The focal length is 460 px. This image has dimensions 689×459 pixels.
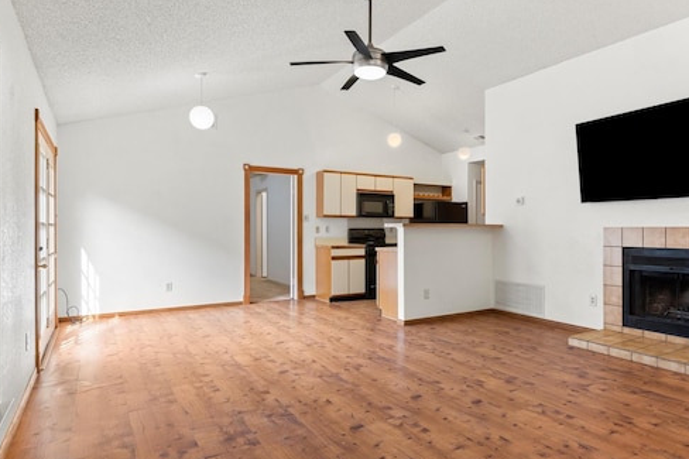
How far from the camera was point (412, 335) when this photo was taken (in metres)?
4.71

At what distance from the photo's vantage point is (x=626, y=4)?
3.73m

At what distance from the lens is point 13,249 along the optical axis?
2871 mm

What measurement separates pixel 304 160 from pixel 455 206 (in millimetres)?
2754

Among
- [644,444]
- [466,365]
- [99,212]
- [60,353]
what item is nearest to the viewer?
[644,444]

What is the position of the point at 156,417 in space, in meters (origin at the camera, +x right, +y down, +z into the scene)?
(-1.10, 1.11, 2.82)

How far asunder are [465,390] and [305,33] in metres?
3.37

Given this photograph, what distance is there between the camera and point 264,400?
3014 mm

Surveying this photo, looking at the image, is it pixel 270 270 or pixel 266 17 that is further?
pixel 270 270

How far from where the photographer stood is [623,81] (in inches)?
166

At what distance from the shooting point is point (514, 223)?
18.1 feet

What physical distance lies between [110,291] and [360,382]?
4156mm

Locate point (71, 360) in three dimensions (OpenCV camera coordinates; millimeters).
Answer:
(-2309, 1121, 4132)

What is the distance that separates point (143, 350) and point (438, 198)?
5836mm

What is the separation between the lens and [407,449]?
227 cm

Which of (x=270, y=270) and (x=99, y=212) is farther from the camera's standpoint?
(x=270, y=270)

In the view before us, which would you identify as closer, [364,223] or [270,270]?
[364,223]

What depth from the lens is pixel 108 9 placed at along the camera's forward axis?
2955 millimetres

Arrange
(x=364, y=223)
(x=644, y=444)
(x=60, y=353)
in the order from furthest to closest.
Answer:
(x=364, y=223) > (x=60, y=353) > (x=644, y=444)

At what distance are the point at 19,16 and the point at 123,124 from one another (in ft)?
11.0

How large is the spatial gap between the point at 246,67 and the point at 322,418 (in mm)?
3860

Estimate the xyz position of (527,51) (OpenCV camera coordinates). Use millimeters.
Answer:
(2005, -1942, 4813)

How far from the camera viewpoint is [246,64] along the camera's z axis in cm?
497
